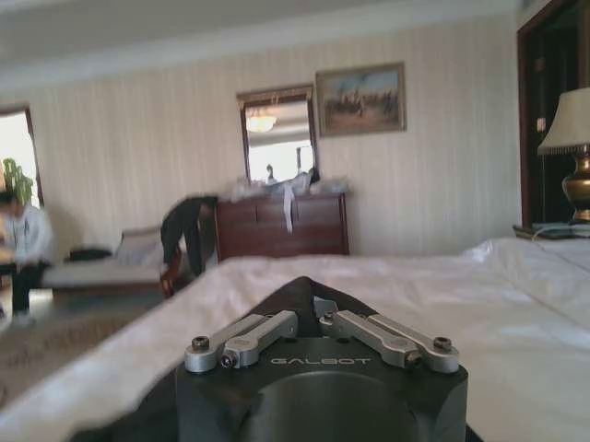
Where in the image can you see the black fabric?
[300, 293]

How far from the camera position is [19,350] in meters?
2.486

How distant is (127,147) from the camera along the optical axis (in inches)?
149.47

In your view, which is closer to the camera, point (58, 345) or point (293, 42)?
point (58, 345)

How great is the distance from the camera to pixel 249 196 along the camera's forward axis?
3.183 m

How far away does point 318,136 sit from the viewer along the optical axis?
344.9 cm

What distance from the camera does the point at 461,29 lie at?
10.429 ft

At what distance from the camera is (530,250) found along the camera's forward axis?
45.67 inches

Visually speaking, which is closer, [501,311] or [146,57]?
[501,311]

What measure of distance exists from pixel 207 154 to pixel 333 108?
4.350 feet

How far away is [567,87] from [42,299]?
5.279 metres

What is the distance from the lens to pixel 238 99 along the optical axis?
137.67 inches

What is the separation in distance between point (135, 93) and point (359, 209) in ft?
8.510

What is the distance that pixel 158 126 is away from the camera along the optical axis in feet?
12.203

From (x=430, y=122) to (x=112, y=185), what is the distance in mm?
3284

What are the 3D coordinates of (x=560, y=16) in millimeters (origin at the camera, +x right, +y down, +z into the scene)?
(1964, -1517, 2615)

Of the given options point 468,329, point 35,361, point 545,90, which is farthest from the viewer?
point 545,90

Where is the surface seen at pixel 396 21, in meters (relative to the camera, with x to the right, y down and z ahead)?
(0.965, -1.840, 3.252)
